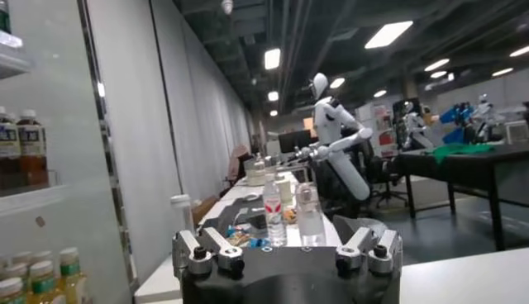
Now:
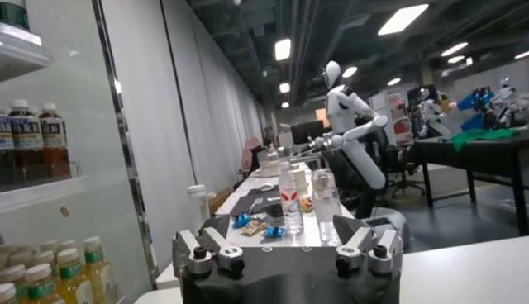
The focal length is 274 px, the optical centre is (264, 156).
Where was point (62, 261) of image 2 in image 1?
[35, 274]
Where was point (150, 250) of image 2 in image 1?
[129, 261]
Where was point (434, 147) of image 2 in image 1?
[416, 159]
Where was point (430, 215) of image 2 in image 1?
[412, 226]
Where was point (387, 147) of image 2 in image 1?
[372, 158]
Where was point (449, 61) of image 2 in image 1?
[432, 76]
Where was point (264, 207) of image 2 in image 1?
[248, 218]
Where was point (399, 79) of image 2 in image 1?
[385, 92]
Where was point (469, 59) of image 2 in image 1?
[451, 74]
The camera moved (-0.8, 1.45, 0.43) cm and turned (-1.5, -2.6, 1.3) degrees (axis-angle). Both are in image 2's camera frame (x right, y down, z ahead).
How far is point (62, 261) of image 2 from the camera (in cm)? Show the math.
Same point in image 1: (35, 274)
Lens distortion: small
Corrected for the turn = (35, 274) rotated by (1.5, 2.6, -1.3) degrees = (60, 266)
Disparity in y = 266 - 261 = 5 px, too small to triangulate
Depth by eye ≈ 63.0 cm
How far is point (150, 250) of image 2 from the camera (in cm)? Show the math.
Same point in image 1: (129, 261)
Lens distortion: small
Corrected for the turn = (129, 261) rotated by (1.5, 2.6, -1.3) degrees = (148, 254)
Disparity in y = 254 - 250 = 4 px, too small to triangulate
Depth by eye ≈ 77.6 cm
